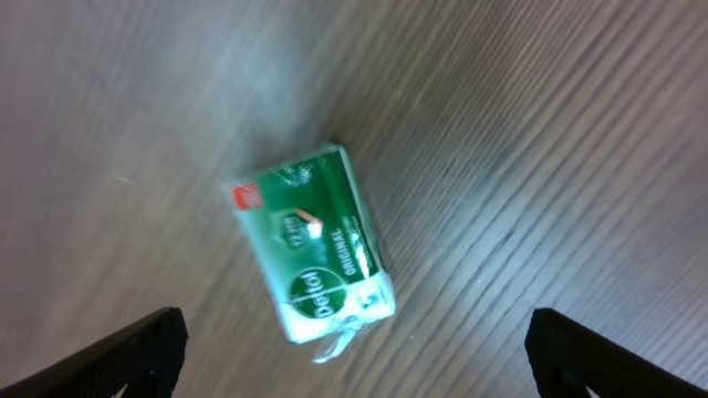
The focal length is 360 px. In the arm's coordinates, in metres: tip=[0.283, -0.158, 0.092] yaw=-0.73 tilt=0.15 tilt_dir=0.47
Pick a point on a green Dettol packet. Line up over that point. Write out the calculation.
Green Dettol packet: pixel (299, 202)
Spot straight below the gripper: (342, 226)
Gap right in the image ≈ -0.020 m
Gap up in the image ≈ 0.012 m
Image right, in the arm's axes = (cos(yaw), sin(yaw)) = (cos(-0.73), sin(-0.73)) = (0.745, -0.667)
Image up, in the arm's axes = (-sin(yaw), cos(yaw)) = (0.667, 0.745)
Move = gap right · image right + gap up · image up = -0.020 · (0.745, -0.667) + 0.012 · (0.667, 0.745) = (-0.007, 0.022) m
Target = tip + move = (0.283, -0.158) + (-0.007, 0.022) = (0.276, -0.136) m
Length of the move = √((-0.007)² + 0.022²) = 0.023 m
Lined up before moving (within 0.02 m)? 0.023 ≥ 0.02, so no
